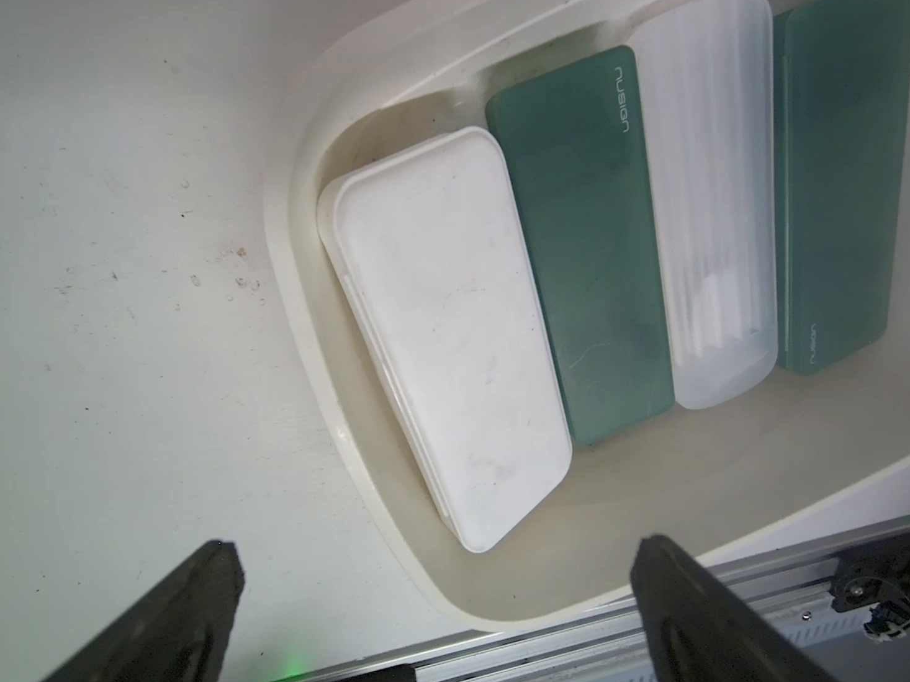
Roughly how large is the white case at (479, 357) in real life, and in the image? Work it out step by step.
Physical size ≈ 19.2 cm
Opposite edges: (395, 155), (539, 502)
Apparent size = √((539 − 395)² + (502 − 155)²) = 376 px
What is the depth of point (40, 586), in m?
0.256
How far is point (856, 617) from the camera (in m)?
0.436
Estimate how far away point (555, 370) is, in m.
0.230
